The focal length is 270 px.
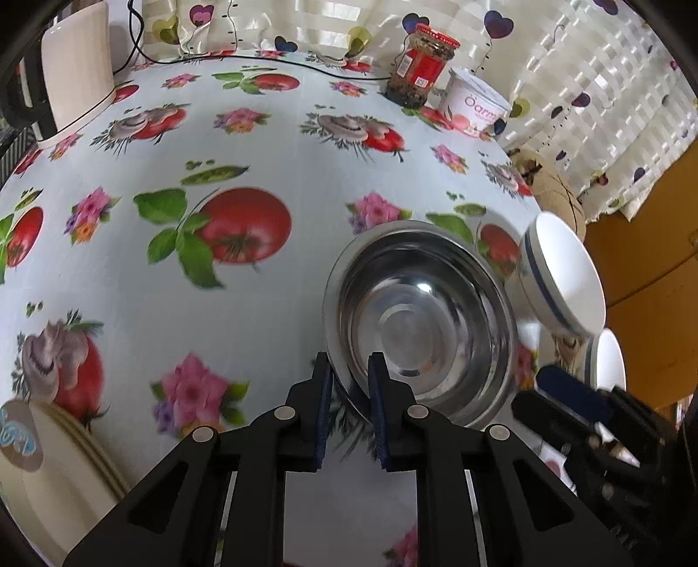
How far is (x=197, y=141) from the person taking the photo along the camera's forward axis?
18.6cm

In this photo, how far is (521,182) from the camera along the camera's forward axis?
1.051 ft

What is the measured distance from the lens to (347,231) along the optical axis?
0.622 ft

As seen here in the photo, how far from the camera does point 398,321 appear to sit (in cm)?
16.9

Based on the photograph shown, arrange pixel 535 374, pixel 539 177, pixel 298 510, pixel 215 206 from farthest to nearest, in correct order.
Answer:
pixel 539 177 → pixel 535 374 → pixel 215 206 → pixel 298 510

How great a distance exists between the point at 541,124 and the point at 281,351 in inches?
26.59

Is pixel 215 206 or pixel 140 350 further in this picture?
pixel 215 206

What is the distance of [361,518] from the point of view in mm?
117

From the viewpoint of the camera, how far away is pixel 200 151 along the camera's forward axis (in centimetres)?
18.2

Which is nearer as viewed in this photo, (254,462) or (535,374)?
(254,462)

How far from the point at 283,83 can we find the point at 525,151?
1.867ft

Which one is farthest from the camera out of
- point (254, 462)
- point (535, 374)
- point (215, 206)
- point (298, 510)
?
point (535, 374)

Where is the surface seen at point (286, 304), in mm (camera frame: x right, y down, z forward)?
(-36, 7, 156)

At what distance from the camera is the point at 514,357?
0.465 ft

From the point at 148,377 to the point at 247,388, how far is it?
6.0 centimetres

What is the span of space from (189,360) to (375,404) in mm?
104

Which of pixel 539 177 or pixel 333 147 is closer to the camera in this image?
pixel 333 147

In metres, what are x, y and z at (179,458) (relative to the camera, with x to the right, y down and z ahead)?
(-0.046, 0.046, 0.053)

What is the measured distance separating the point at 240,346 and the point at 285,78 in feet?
1.15

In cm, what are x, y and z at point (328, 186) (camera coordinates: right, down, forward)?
(-1.5, -8.5, 20.3)

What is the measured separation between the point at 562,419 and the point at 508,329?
79mm

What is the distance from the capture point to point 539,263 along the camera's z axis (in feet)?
0.49

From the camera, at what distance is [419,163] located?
255mm
